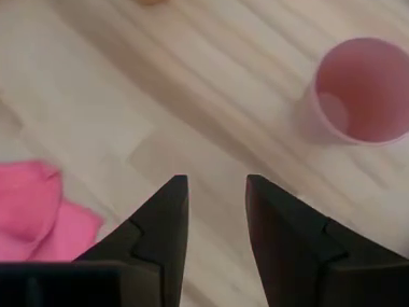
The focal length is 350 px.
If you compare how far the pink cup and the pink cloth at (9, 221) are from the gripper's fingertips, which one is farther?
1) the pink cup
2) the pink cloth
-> 2
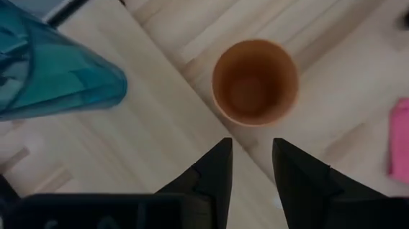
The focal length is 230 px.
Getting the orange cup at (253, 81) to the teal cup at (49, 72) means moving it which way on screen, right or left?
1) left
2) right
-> 1
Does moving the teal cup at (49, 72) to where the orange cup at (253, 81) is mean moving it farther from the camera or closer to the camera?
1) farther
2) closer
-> 1
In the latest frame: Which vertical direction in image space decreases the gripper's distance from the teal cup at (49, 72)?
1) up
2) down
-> 1
